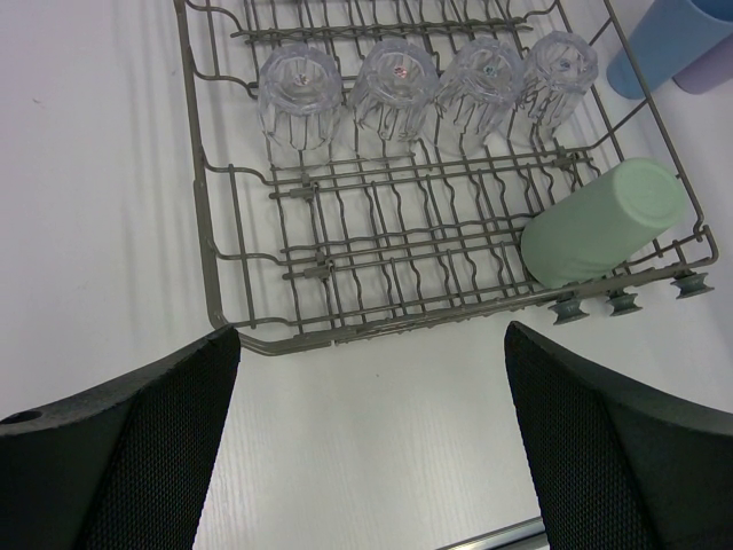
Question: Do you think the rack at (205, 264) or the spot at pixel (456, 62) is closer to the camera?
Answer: The rack at (205, 264) is closer.

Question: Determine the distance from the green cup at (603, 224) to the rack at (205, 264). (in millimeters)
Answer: Looks like 300 mm.

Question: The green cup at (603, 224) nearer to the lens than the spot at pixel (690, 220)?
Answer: yes

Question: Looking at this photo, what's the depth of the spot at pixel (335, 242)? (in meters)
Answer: About 0.425 m.

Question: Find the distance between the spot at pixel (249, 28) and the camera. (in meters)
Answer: The camera is 0.485 m from the spot at pixel (249, 28).

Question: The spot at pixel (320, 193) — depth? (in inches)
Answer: Roughly 17.4 in from the viewpoint.

